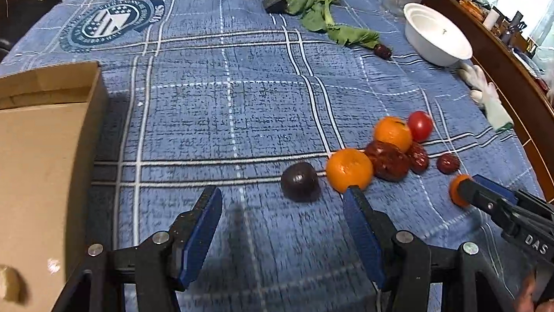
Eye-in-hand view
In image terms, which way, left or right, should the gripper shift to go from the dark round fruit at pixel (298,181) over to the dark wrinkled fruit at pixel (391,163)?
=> Right
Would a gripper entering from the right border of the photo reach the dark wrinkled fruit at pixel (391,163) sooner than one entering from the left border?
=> Yes
